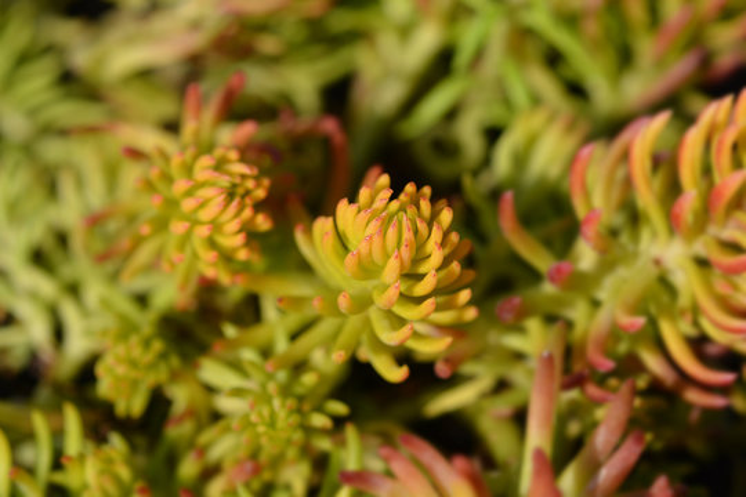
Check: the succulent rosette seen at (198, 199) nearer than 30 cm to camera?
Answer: Yes
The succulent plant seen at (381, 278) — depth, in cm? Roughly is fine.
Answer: 18 cm
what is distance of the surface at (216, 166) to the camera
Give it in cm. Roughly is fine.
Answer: 20 cm
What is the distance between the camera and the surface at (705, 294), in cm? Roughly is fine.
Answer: 20 cm
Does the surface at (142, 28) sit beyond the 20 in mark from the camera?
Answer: No
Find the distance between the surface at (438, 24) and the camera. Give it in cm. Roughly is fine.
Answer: 24 cm
